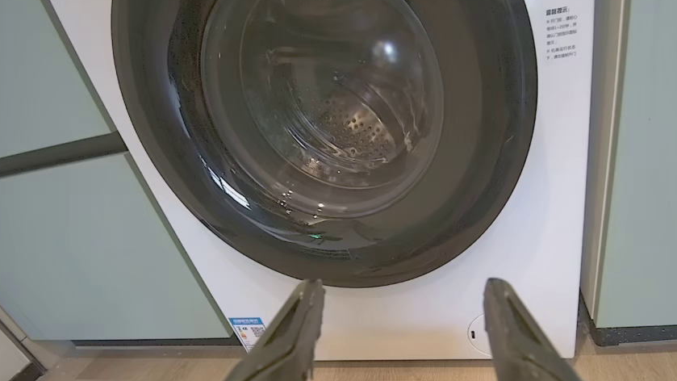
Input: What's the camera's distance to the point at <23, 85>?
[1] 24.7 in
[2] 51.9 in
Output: [1] 24.7 in
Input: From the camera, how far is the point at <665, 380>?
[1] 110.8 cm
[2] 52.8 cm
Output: [2] 52.8 cm
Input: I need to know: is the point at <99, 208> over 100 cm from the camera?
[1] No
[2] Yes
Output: [1] No
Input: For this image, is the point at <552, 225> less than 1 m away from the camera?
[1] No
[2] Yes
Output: [2] Yes
